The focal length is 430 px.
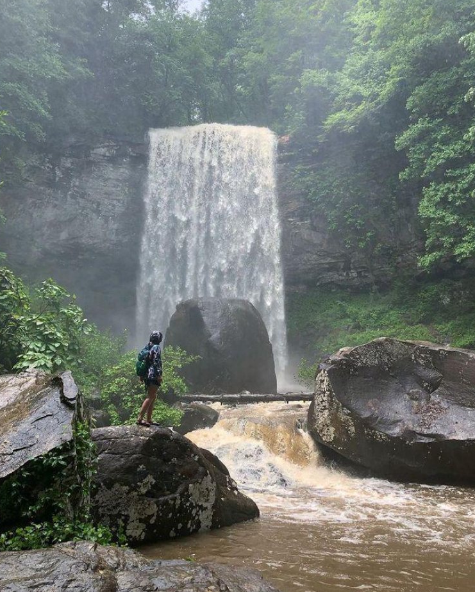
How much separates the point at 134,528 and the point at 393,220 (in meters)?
18.4

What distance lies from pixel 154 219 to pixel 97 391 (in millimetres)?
12639

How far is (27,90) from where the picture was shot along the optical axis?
722 inches

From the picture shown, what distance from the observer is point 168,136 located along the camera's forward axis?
75.1 ft

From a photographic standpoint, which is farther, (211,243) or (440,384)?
(211,243)

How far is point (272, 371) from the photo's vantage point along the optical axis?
16502 millimetres

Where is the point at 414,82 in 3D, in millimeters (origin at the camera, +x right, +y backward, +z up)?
(7200, -17257, 8702)

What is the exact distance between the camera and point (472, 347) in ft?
50.2

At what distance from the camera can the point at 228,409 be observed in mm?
11721

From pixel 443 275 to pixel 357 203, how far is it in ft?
17.1

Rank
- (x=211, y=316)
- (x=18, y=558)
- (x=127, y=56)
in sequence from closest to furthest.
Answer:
(x=18, y=558) < (x=211, y=316) < (x=127, y=56)

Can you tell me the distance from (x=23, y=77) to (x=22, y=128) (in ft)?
7.13

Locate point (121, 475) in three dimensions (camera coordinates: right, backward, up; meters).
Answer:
(-1.39, -5.13, -2.15)

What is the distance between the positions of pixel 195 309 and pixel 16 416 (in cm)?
1185

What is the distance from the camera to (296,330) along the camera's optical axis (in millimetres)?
21131

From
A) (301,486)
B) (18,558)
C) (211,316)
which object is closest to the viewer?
(18,558)

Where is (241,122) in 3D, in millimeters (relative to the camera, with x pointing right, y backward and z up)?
(315, -29669, 12171)

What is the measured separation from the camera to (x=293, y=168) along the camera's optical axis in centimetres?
2220

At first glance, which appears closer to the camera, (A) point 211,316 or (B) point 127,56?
(A) point 211,316

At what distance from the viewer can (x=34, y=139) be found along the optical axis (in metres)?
20.5

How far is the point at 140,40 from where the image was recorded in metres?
24.3

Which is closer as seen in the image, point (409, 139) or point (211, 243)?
point (409, 139)

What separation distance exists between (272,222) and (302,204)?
1.83 metres
